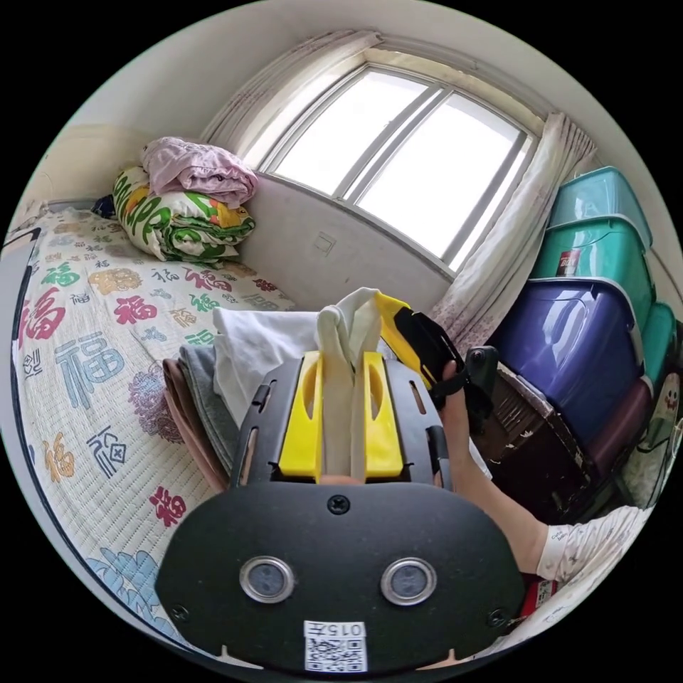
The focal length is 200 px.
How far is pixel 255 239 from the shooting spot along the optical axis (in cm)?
103.5

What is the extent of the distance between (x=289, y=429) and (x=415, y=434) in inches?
1.94

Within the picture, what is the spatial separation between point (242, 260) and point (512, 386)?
1.442 m

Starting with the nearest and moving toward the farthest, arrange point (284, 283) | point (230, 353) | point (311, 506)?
point (311, 506) → point (230, 353) → point (284, 283)

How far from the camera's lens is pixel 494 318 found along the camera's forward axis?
0.668 m

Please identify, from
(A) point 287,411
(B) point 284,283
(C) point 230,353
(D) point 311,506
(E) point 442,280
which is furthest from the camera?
(B) point 284,283

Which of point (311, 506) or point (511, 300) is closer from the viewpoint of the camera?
point (311, 506)

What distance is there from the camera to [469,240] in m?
0.998

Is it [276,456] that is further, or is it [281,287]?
[281,287]

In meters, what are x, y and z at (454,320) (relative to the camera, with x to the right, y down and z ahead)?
(0.456, -0.117, 0.748)

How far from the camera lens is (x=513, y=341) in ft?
1.953

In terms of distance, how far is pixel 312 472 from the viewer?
0.060m

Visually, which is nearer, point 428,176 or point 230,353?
point 230,353

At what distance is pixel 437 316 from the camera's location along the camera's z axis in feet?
2.600

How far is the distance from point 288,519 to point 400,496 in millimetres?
32

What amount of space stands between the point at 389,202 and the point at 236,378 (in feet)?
4.367

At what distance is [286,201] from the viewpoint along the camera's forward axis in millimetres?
917

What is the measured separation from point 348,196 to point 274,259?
624 millimetres

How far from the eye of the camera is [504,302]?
648 mm

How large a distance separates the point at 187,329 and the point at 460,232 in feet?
4.742

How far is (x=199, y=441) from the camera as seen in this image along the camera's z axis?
252 millimetres

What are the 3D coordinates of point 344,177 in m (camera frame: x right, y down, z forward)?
(0.007, -1.087, 0.995)

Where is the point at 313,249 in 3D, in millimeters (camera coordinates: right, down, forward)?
(-161, -533, 990)
